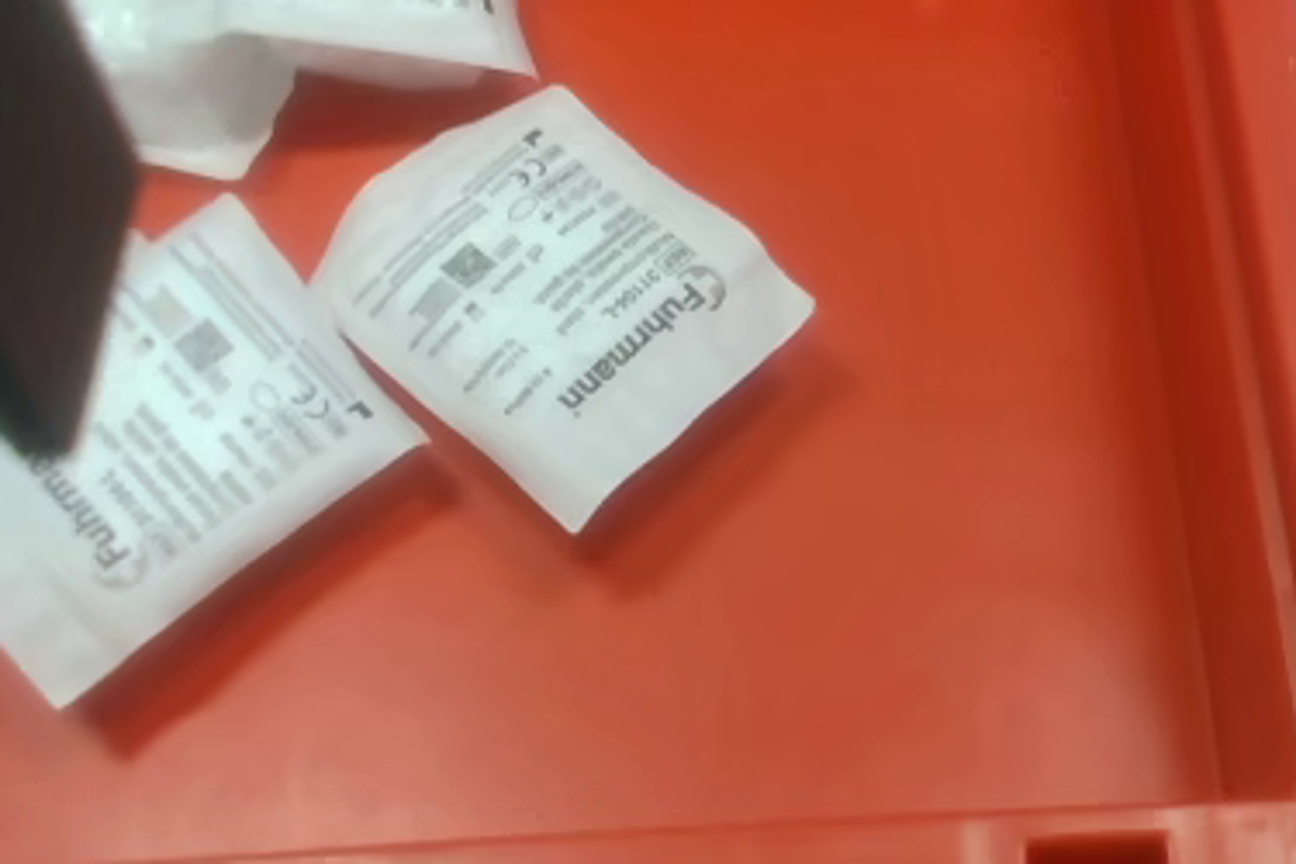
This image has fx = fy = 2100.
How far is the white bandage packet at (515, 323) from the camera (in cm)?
43.5
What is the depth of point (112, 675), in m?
0.407
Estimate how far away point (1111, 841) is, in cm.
31.6
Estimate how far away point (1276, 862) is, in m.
0.315
